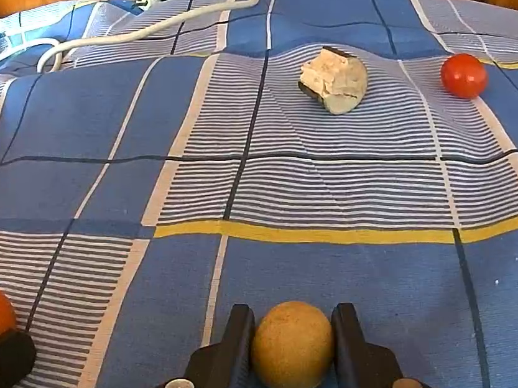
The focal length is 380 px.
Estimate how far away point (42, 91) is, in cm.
22.4
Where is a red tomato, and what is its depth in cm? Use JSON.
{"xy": [463, 76], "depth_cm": 19.5}
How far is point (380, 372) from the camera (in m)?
0.085
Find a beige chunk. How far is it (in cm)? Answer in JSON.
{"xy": [336, 78], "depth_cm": 18.7}
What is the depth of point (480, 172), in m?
0.162
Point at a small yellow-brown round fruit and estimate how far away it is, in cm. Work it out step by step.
Location: (294, 339)
Edges: (256, 331), (329, 364)
Apparent span = √((329 − 256)² + (364 − 331)²) = 80 px
Actual span ≈ 2.3 cm
Distance from the camera = focal length × actual span / apparent span = 380 × 2.3 / 80 = 10.9 cm
